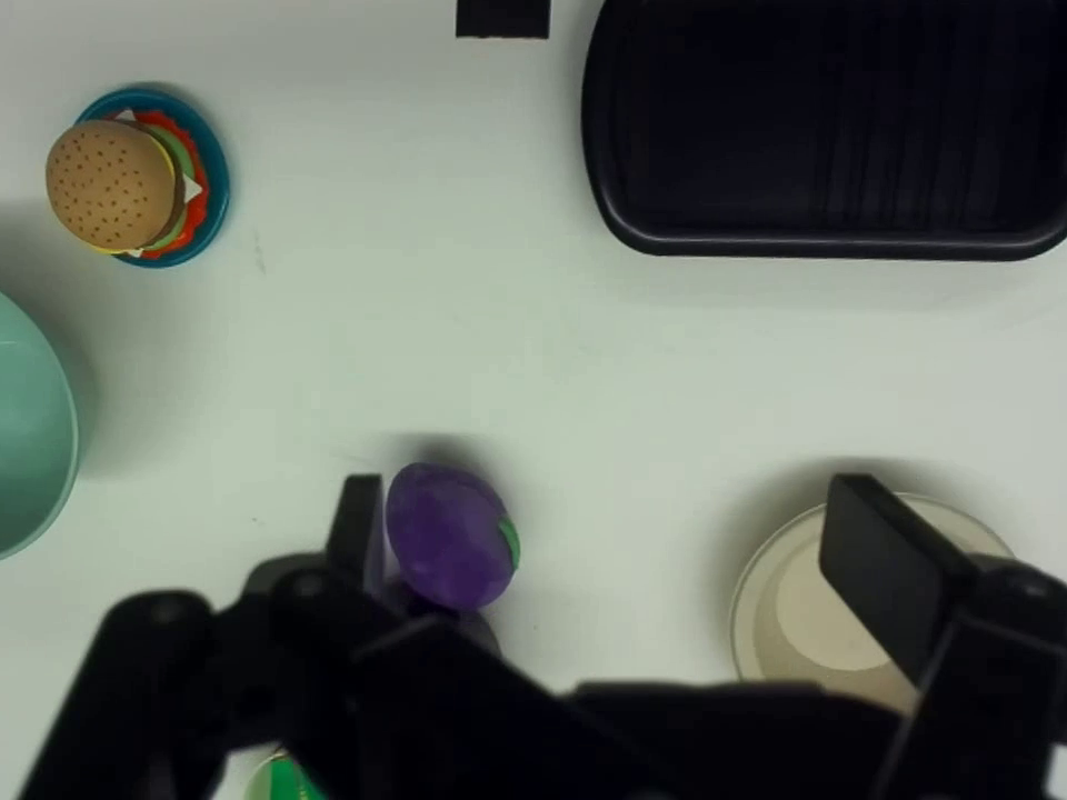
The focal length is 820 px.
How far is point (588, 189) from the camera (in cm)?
45.4
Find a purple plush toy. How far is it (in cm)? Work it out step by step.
Pixel: (452, 537)
Edges: (426, 463), (478, 607)
Span in the image = √((478 - 426)² + (607 - 463)²) = 153 px
Actual span ≈ 8.4 cm
Distance = focal length · actual span / span in the image = 820 · 8.4 / 153 = 45.0 cm
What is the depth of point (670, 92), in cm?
42.5
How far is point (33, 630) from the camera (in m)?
0.56
